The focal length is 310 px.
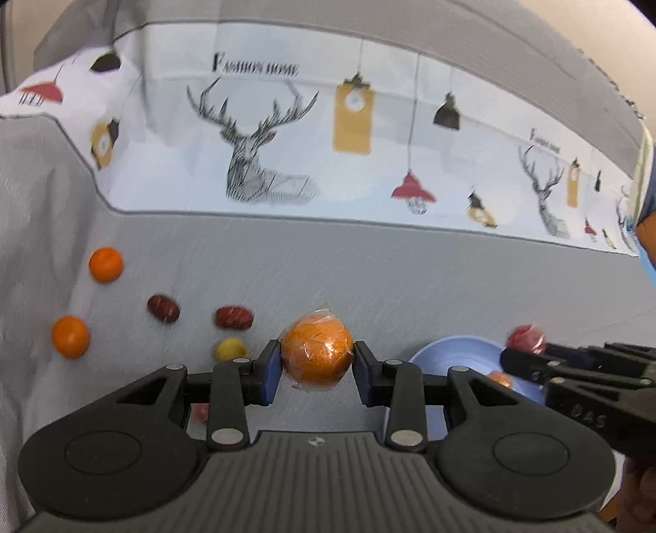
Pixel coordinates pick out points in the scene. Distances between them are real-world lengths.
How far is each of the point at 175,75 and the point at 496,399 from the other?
0.495 m

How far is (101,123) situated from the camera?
25.9 cm

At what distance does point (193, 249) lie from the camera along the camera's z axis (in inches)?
12.43

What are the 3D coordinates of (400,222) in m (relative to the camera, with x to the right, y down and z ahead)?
(0.116, -0.073, 0.422)

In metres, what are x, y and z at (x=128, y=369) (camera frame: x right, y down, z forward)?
(-0.164, 0.082, 0.217)

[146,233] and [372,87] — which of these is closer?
[146,233]

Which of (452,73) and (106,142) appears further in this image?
(452,73)

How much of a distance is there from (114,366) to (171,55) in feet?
1.355

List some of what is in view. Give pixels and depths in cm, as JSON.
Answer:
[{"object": "wrapped orange", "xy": [317, 356], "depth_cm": 13.3}]

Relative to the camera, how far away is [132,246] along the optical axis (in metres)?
0.297

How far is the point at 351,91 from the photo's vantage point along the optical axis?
0.413m

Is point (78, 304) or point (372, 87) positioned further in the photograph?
point (372, 87)

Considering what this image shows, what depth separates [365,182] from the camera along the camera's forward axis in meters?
0.443

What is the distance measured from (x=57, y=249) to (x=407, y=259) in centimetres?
39.8

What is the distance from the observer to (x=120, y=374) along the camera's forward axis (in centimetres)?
21.2

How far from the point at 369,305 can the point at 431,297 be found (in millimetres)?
82

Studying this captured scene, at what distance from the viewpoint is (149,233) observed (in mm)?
314

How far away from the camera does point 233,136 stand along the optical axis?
403mm
